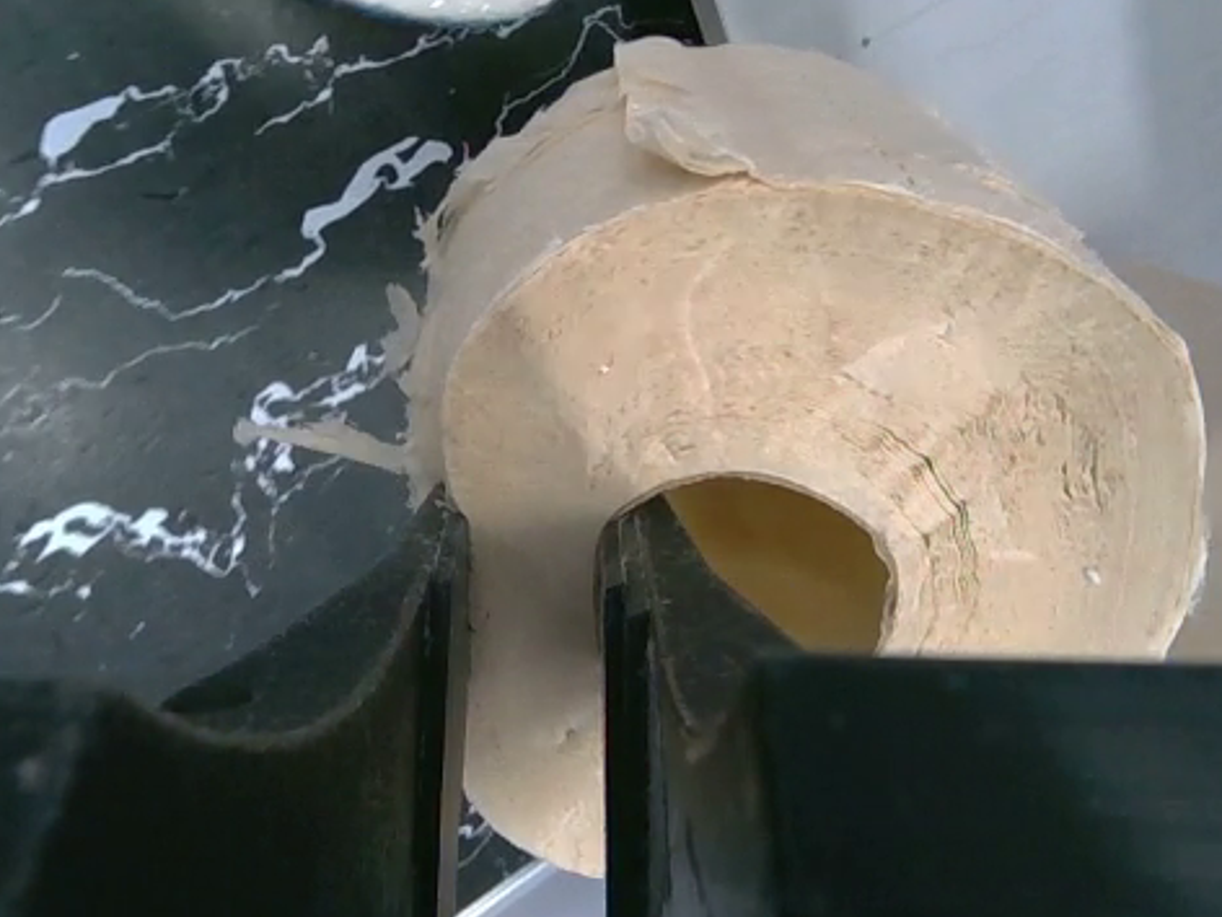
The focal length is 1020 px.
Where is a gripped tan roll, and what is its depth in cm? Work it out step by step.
Location: (739, 278)
Endpoints: (466, 516), (1105, 267)
Span in pixels = sqrt((1105 - 466)**2 + (516 - 267)**2) = 686 px
True span ~ 8.1 cm
Depth = focal length * true span / span in pixels = 1020 * 8.1 / 686 = 12.0 cm
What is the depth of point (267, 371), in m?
0.325
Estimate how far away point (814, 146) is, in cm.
11.8
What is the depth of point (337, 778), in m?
0.061
